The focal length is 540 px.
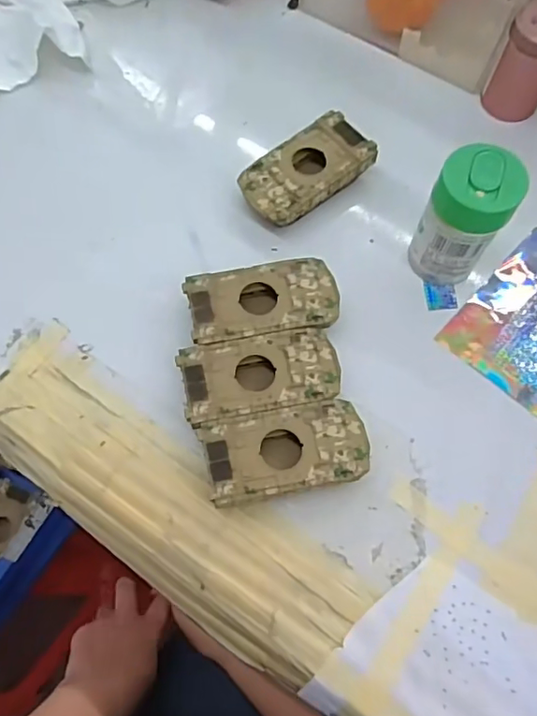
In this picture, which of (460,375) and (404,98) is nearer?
(460,375)

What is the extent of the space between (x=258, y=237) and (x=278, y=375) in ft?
0.39

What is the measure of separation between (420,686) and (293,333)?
0.22 metres

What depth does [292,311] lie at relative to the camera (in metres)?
0.35

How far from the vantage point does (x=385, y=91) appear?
45.8 centimetres

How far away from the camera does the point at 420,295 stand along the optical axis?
38.9 centimetres

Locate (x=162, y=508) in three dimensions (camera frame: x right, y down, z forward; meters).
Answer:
(-0.064, 0.091, 0.316)

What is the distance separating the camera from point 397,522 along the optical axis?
32.4cm

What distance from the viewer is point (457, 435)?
1.138ft

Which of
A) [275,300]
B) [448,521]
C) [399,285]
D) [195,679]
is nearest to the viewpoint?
[448,521]

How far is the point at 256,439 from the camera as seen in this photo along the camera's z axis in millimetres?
317

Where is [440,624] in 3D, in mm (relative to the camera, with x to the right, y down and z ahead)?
(98, 153, 300)

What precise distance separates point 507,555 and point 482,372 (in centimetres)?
11.7

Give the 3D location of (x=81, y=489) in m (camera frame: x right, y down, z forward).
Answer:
(-0.116, 0.082, 0.324)

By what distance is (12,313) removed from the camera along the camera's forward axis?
376 millimetres

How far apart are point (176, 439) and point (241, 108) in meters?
0.28

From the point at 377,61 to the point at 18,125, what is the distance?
0.974ft

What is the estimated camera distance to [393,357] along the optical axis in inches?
14.66

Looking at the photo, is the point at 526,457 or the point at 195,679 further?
the point at 195,679

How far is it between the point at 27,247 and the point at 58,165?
0.270ft

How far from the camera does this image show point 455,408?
0.35m

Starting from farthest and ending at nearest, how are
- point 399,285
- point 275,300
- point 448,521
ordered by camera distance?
point 399,285
point 275,300
point 448,521

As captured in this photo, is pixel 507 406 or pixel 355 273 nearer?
pixel 507 406
